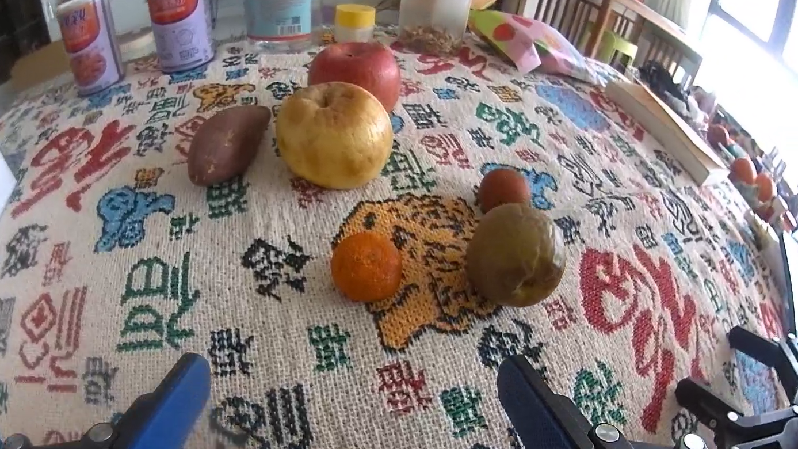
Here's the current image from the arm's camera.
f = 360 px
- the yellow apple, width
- 0.063 m
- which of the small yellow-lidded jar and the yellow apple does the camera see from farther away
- the small yellow-lidded jar
